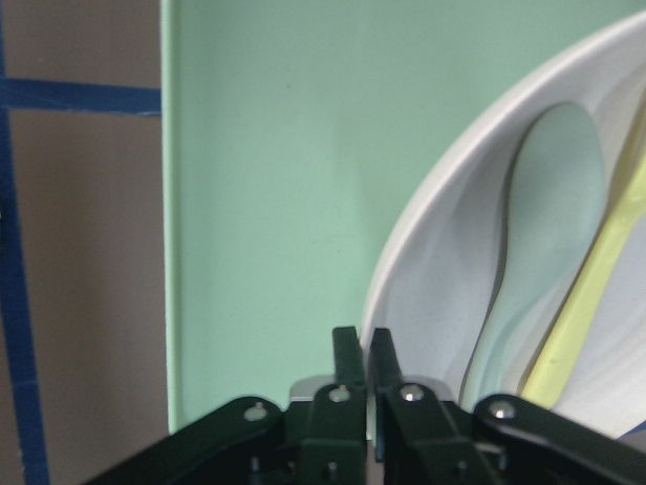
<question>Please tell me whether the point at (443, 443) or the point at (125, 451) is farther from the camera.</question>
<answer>The point at (125, 451)</answer>
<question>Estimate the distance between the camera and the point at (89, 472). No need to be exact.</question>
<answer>21 centimetres</answer>
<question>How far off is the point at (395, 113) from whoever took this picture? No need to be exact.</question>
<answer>18 centimetres</answer>
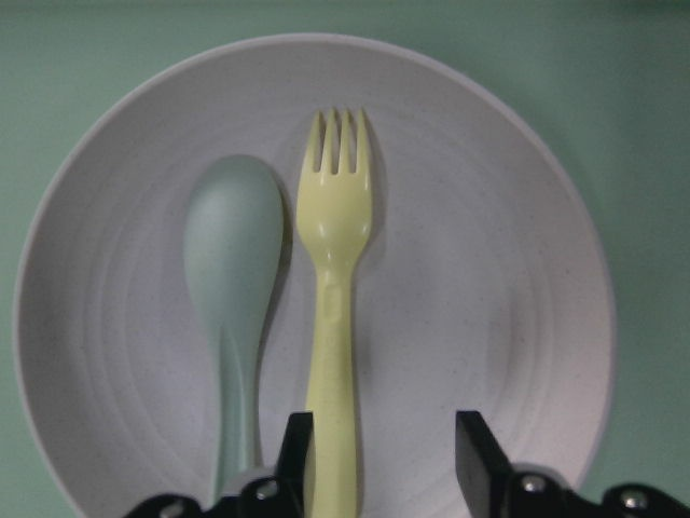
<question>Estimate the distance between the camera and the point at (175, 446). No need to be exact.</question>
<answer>19 centimetres</answer>
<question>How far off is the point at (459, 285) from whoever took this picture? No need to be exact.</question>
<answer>18 centimetres</answer>
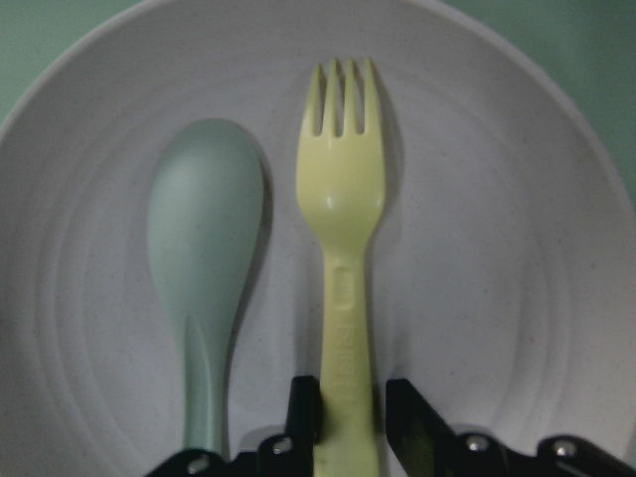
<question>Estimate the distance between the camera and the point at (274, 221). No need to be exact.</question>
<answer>15 centimetres</answer>
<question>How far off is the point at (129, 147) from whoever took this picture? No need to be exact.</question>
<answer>15 centimetres</answer>
